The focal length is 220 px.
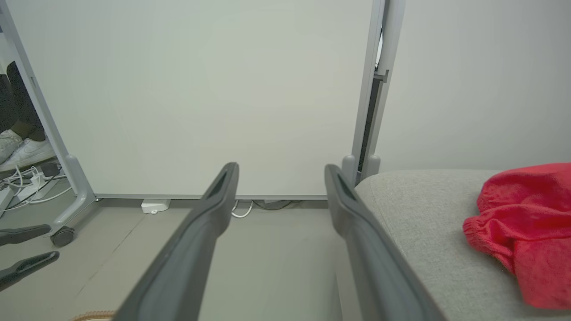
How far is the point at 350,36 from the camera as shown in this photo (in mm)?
545

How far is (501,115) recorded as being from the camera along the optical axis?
2.034 ft

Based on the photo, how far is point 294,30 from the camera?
1.779ft

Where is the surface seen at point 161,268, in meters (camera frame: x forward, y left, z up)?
(0.057, 0.032, -0.029)

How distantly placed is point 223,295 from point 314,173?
43.9 centimetres

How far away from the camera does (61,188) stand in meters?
0.978

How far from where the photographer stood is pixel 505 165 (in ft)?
2.270

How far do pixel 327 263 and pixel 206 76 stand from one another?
0.634 metres

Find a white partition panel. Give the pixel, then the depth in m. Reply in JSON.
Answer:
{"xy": [201, 89], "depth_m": 0.617}

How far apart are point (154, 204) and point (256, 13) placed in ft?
2.440

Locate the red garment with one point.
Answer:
(526,231)

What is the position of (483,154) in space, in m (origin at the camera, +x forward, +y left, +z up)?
(0.683, -0.649, 0.015)

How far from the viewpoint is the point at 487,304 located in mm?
187

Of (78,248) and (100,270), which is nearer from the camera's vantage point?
(100,270)

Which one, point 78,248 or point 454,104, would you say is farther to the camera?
point 78,248

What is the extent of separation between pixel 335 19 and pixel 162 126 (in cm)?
57.6

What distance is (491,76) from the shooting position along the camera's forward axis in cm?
56.9

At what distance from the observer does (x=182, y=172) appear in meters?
0.750

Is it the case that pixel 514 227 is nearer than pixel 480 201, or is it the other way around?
pixel 514 227
